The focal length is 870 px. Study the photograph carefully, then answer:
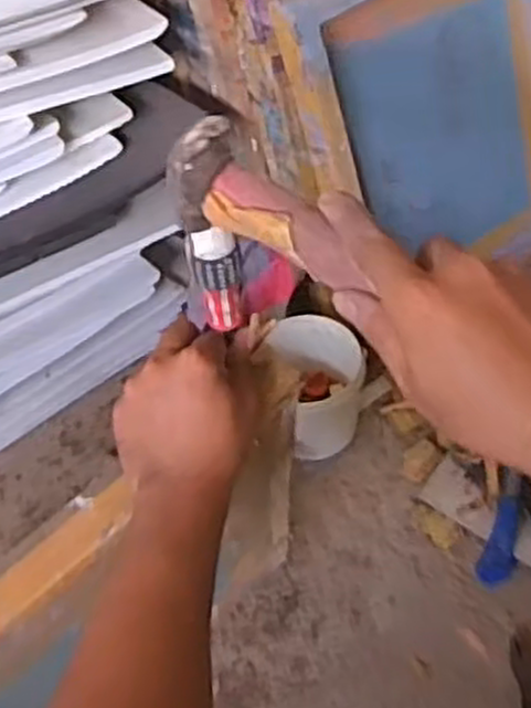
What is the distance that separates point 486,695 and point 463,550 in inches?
5.56

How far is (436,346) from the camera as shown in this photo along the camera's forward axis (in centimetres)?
37.4

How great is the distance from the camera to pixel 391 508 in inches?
37.48

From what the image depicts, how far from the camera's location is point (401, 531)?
936 millimetres

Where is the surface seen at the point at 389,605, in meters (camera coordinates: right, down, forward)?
(0.124, 0.249, 0.886)

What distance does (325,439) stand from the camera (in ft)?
3.108

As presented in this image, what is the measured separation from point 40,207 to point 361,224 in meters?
0.562

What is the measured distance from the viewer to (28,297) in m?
0.930

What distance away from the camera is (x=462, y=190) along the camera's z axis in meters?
1.064

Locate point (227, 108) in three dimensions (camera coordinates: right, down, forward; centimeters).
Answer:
(-4.5, -29.3, 102.3)

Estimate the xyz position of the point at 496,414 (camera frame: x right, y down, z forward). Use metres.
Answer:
(0.097, 0.025, 0.368)

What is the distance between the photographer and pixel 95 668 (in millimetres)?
428

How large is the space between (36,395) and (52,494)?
0.119m

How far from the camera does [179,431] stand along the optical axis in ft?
1.825

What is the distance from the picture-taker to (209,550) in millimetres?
514
